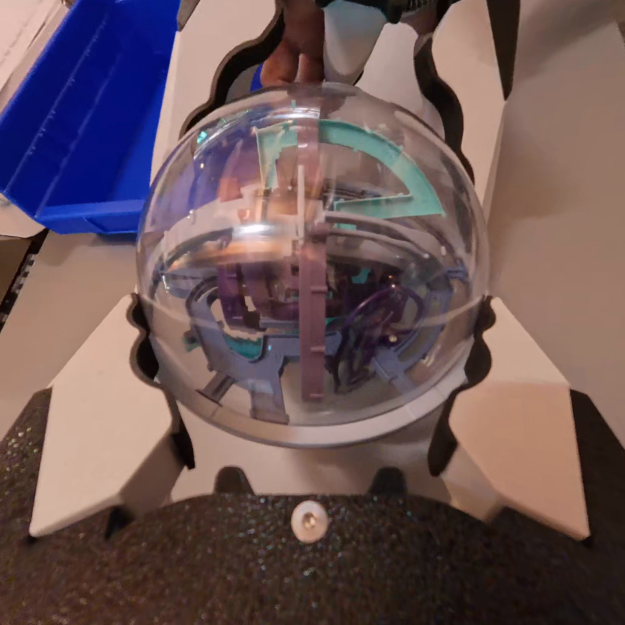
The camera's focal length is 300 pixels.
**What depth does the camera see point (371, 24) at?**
13.8 cm

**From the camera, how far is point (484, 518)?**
6.0 cm

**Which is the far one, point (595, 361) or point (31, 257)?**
point (31, 257)

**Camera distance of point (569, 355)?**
18.2 cm

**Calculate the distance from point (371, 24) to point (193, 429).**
26.1 cm

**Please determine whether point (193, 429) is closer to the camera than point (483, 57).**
no

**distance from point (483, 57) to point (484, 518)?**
16.3 cm

